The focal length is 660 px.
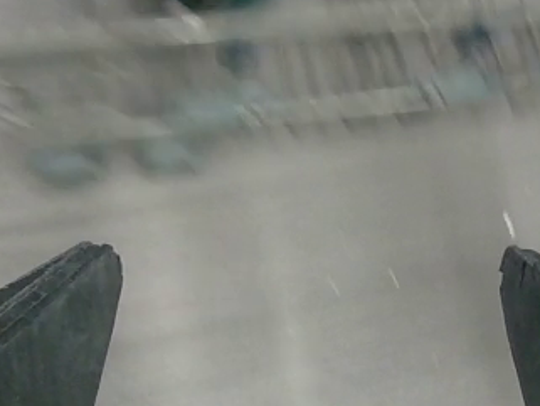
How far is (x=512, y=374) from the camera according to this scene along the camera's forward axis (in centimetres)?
36.1

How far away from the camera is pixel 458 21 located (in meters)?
0.400

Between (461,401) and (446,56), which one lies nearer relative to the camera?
(461,401)

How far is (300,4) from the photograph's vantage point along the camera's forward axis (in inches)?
15.02

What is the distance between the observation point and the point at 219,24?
0.364 m

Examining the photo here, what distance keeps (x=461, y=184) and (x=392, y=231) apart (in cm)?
5.3

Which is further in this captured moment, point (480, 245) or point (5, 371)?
point (480, 245)

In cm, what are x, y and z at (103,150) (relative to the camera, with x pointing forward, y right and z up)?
(31.9, -7.8, 2.5)

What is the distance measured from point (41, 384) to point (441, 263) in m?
0.288

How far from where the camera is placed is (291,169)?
1.182ft

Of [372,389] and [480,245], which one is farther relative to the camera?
[480,245]

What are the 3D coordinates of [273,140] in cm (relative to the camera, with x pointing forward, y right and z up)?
(36.2, 0.2, 3.4)

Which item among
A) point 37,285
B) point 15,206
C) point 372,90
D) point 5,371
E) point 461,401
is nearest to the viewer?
point 5,371

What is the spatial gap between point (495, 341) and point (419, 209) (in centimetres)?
8.5

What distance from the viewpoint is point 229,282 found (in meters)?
0.341

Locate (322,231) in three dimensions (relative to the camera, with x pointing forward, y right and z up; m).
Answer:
(0.356, 0.029, -0.015)

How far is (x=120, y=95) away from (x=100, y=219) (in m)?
0.066

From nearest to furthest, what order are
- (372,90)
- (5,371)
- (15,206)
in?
1. (5,371)
2. (15,206)
3. (372,90)

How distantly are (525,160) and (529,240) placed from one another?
49 millimetres

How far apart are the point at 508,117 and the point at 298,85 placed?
13.4cm

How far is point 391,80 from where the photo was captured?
383 mm

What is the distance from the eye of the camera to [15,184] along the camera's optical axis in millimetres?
331

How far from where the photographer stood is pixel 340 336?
1.138 feet
